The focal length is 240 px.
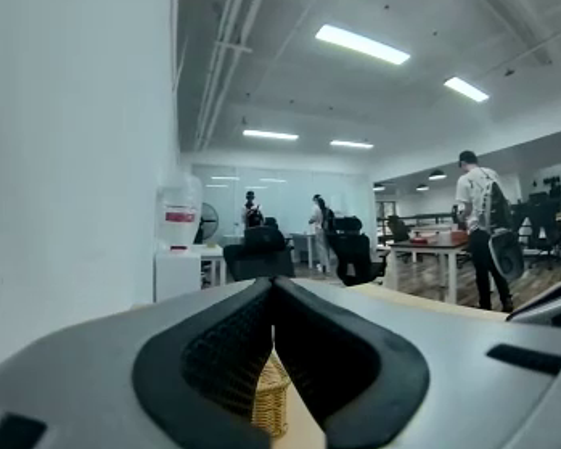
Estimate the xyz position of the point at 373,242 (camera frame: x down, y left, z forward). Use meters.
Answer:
(0.492, -2.303, 6.031)

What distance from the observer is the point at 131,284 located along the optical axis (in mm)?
827

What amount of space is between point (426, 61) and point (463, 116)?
6.656 feet

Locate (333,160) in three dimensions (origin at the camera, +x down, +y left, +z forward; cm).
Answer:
(-152.6, -131.2, 572.5)

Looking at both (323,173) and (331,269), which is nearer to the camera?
(331,269)

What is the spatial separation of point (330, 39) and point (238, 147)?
11.815 ft

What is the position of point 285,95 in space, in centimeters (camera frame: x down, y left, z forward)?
(-262.5, -13.0, 452.0)

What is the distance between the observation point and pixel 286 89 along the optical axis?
4.266 metres

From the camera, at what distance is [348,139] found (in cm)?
569.5

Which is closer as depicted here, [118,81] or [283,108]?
[118,81]

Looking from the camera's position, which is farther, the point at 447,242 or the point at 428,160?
the point at 428,160

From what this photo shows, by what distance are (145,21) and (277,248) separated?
1497 millimetres

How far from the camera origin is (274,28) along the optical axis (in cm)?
252.9

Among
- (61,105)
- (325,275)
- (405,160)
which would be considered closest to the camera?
(61,105)

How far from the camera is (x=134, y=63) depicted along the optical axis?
56.4cm

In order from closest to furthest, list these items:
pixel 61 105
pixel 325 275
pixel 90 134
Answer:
pixel 61 105 < pixel 90 134 < pixel 325 275

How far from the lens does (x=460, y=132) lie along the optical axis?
4555mm

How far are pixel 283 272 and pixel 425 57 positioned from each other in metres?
4.119

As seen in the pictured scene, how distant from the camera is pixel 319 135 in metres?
5.576

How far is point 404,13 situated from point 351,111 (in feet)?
10.332

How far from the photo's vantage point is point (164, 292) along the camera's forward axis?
1.489 m

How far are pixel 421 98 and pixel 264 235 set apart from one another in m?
5.265

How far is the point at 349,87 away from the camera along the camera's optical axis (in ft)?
13.808
